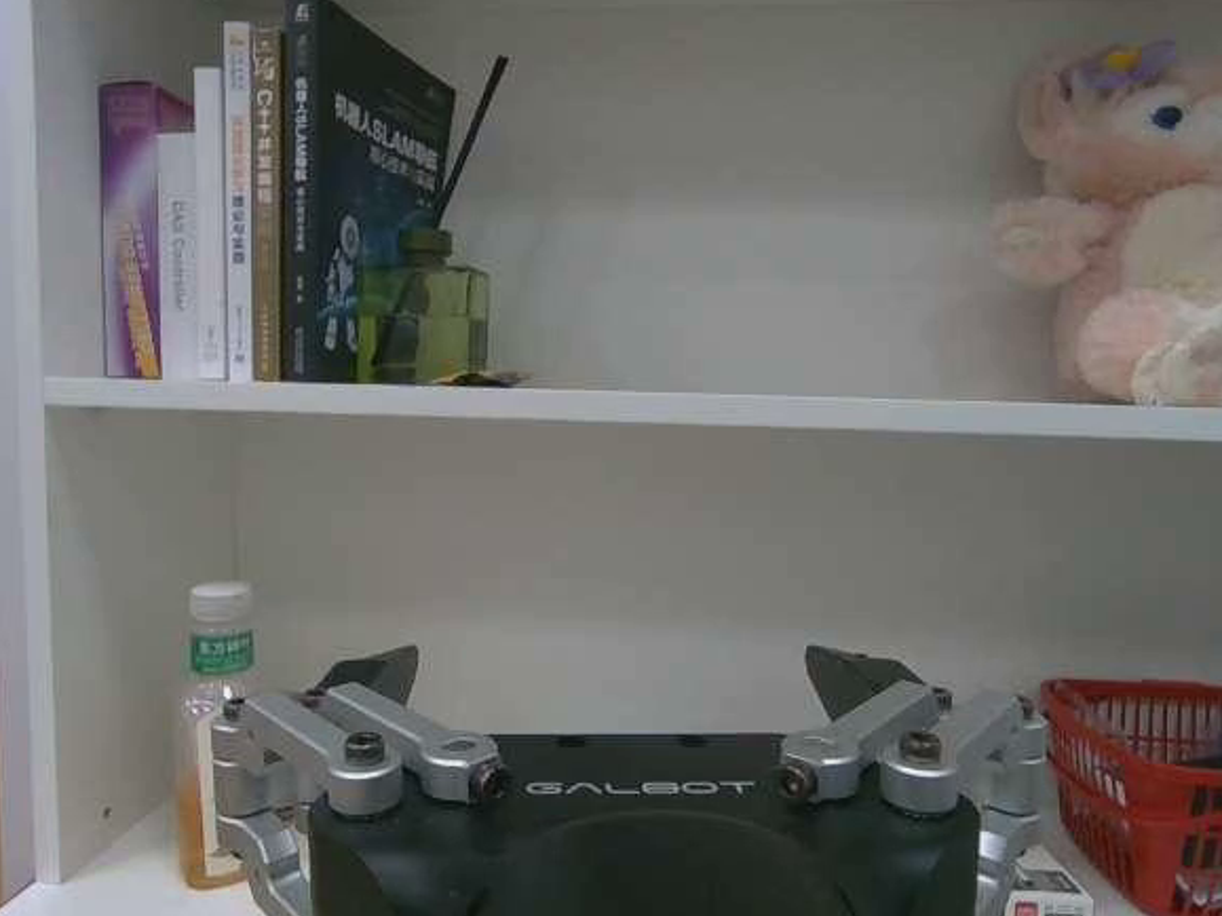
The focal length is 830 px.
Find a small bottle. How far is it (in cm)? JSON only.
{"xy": [218, 606], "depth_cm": 55.9}
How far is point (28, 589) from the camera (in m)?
0.544
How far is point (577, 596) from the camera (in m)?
0.747
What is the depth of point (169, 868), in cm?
58.6
